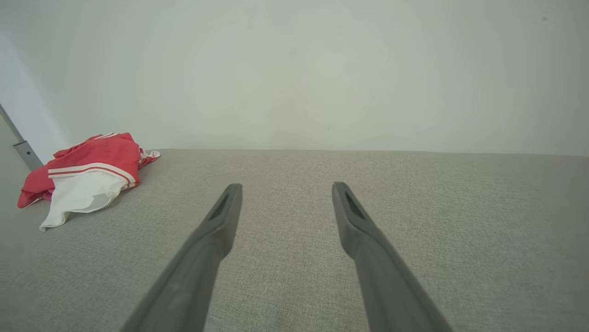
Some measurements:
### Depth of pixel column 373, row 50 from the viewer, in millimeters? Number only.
472

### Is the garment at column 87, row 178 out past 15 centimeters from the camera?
Yes

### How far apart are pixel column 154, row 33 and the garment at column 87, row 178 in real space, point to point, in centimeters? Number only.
45.4

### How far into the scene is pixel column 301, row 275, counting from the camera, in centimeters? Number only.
20.4

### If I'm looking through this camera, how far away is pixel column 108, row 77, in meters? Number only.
0.706

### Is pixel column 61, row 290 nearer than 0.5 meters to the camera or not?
Yes

